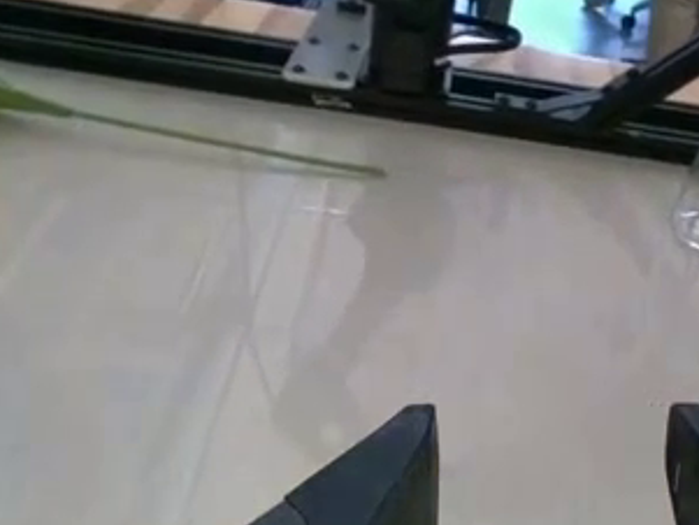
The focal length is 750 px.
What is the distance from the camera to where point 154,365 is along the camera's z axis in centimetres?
34.5

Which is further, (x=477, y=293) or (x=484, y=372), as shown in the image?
(x=477, y=293)

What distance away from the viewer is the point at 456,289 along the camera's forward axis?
1.304 ft

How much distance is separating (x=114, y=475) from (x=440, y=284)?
0.597ft

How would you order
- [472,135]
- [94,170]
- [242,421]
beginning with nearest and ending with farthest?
[242,421] < [94,170] < [472,135]

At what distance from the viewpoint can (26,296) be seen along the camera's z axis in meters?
0.377

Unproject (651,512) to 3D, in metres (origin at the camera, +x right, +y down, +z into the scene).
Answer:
(0.124, 0.103, 0.289)

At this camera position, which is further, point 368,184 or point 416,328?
point 368,184

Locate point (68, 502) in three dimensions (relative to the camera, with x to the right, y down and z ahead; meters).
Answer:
(-0.100, 0.088, 0.289)

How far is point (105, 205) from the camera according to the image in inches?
17.24

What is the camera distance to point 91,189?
449 mm

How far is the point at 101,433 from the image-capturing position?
0.315 metres

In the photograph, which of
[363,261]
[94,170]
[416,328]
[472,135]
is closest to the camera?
[416,328]

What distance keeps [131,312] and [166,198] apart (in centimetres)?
9.5

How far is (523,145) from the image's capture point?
52.8cm

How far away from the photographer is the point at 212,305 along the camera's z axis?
0.378 metres

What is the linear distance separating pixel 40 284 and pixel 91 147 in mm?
127

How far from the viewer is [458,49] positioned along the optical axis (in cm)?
53.3

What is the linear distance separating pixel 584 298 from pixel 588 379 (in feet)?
0.204

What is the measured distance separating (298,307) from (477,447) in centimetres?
11.7

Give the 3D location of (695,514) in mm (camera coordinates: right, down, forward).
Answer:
(43, 31, 85)

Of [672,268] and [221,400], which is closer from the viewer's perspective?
[221,400]

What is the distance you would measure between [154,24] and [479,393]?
15.63 inches
